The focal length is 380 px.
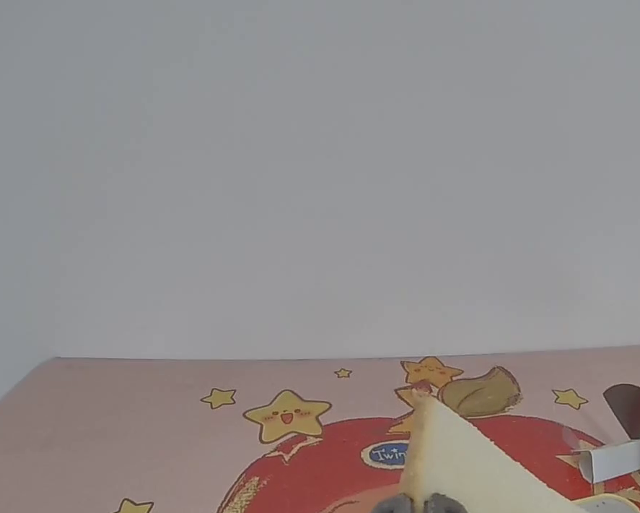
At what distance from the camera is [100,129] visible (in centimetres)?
40.9

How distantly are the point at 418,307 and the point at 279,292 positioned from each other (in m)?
0.17

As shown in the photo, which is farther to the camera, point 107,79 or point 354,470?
point 107,79

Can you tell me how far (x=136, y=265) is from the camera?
1.454 feet

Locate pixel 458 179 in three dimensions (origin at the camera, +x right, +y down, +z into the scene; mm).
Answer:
(153, -90, 410)

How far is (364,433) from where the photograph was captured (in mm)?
321

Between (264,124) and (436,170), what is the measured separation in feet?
0.63

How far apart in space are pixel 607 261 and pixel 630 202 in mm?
88

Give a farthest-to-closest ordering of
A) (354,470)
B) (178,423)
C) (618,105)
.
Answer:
(618,105), (178,423), (354,470)

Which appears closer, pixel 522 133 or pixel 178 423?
pixel 178 423

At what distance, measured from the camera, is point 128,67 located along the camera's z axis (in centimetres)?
39.3

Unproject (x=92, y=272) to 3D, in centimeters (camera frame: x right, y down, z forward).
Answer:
(-28.1, 1.2, 44.7)

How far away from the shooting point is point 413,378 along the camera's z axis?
1.341 feet

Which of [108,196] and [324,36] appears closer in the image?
[324,36]

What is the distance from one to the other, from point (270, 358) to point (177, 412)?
0.446 feet

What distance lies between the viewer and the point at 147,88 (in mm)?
398

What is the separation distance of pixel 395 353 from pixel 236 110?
1.103ft

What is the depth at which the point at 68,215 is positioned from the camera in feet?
1.42

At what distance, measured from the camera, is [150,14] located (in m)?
0.38

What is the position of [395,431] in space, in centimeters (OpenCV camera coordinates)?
(6.6, 16.1, 32.2)

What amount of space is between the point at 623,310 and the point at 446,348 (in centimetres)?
28.2

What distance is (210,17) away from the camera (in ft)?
1.24

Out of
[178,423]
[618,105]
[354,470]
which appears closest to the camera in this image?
[354,470]
